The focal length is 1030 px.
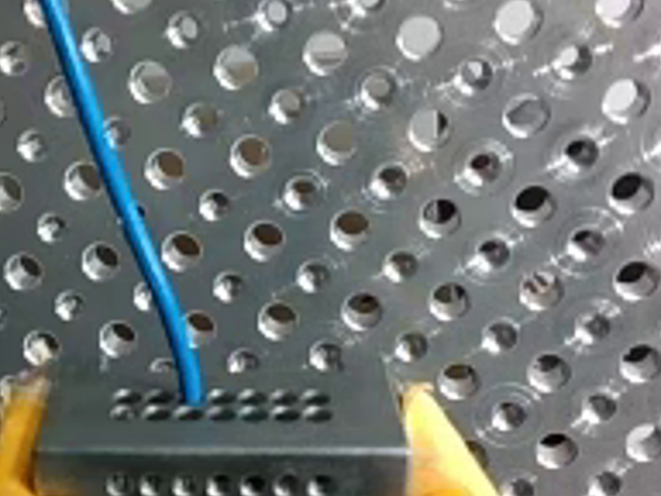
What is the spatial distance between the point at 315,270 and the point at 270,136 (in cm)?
3.4

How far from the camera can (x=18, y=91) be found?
0.764ft

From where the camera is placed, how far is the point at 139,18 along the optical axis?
0.23m

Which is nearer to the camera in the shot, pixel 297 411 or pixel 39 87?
pixel 297 411

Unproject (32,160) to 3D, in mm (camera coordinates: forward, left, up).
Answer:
(238, 70, 21)

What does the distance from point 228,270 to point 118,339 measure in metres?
0.04

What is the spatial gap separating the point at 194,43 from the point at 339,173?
44 mm

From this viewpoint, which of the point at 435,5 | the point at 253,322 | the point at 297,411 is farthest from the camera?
the point at 253,322

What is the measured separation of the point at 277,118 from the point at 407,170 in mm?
31

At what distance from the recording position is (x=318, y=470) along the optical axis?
11.1 centimetres

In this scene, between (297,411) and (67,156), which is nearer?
(297,411)

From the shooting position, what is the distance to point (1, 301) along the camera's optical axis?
24.8 centimetres

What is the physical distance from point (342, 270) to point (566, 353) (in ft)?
0.18

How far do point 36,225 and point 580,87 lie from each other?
12.6cm

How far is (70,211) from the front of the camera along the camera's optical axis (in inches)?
9.48

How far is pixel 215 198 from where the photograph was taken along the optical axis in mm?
243

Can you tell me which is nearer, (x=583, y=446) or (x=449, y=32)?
(x=449, y=32)

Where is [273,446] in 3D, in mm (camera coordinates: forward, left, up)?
(111, 6, -21)

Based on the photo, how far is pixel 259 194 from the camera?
238mm

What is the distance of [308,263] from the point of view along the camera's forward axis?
0.798 feet

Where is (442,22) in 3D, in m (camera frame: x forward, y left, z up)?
(0.227, -0.023, 0.048)

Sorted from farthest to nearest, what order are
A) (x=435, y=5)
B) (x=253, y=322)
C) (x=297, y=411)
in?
(x=253, y=322) → (x=435, y=5) → (x=297, y=411)

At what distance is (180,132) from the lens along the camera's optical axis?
23.5 cm
